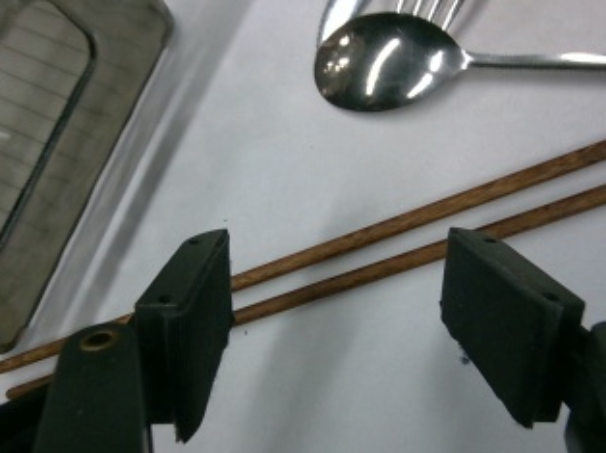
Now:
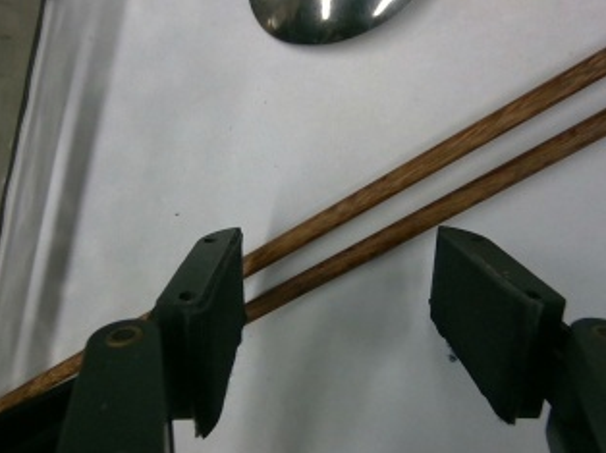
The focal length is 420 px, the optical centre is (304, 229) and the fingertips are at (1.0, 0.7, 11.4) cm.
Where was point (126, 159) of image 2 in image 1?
[195, 170]
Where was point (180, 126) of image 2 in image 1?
[242, 153]
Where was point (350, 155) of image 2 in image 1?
[370, 197]
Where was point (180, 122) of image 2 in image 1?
[243, 150]
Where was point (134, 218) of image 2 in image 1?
[190, 217]
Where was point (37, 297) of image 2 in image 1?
[98, 267]
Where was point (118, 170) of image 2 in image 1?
[187, 178]
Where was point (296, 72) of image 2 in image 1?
[339, 128]
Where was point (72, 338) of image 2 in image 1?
[117, 305]
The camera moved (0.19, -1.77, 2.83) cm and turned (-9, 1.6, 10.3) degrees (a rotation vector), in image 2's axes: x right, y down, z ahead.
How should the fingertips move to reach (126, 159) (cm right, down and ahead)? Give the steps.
Same point in image 1: (195, 170)
Lens distortion: small
Without the rotation = (195, 170) rotated by (9, -1.6, -10.3) degrees = (164, 123)
Shift in x = 164 - 126 = 38 px
Pixels from centre = 164 - 304 = -140 px
Depth = (focal length * move right - pixels from centre * move ahead) / shift = (420 * 0.19 - (-140) * 2.83) / 38 = (79.8 - (-396.2)) / 38 = 476 / 38 = 12.5 cm
Right of the camera = (x - centre x) * depth / focal length = (126 - 304) * 12.5 / 420 = -5.3 cm
Down from the camera = (y - centre y) * depth / focal length = (159 - 229) * 12.5 / 420 = -2.1 cm
From the fingertips = (right, down, depth) - fingertips = (-5.3, -2.1, 12.5) - (1.0, 0.7, 11.4) = (-6.3, -2.8, 1.1) cm
Would closing now pinch that exact spot? no
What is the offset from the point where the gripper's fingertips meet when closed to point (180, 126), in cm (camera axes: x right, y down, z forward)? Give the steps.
Same point in image 1: (242, 153)
Lens distortion: small
Without the rotation = (242, 153) rotated by (9, -1.6, -10.3) degrees = (208, 96)
Shift in y = 96 - 126 = -30 px
Pixels from centre = 96 - 229 = -133 px
Depth = (focal length * move down - pixels from centre * move ahead) / shift = (420 * (-1.77) - (-133) * 2.83) / (-30) = (-743.4 - (-376.39)) / (-30) = -367.01 / (-30) = 12.2 cm
Right of the camera = (x - centre x) * depth / focal length = (180 - 304) * 12.2 / 420 = -3.6 cm
Down from the camera = (y - centre y) * depth / focal length = (126 - 229) * 12.2 / 420 = -3.0 cm
From the fingertips = (right, down, depth) - fingertips = (-3.6, -3.0, 12.2) - (1.0, 0.7, 11.4) = (-4.6, -3.7, 0.8) cm
Would closing now pinch that exact spot? no
